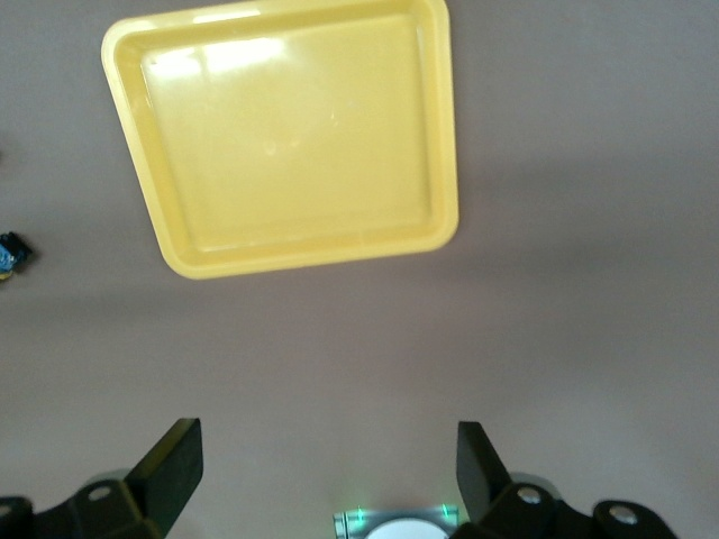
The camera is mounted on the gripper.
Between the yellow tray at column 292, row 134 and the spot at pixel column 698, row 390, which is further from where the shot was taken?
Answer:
Looks like the spot at pixel column 698, row 390.
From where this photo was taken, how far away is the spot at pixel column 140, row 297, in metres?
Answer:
The camera is 0.536 m from the spot at pixel column 140, row 297.
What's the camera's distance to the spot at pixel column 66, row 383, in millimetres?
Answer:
The depth is 579 mm.
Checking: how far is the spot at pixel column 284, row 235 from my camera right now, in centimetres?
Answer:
50.9 cm.
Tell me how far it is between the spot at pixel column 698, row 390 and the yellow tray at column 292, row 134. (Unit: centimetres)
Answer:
Approximately 63.7 cm.
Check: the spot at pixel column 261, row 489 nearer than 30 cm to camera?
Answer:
No
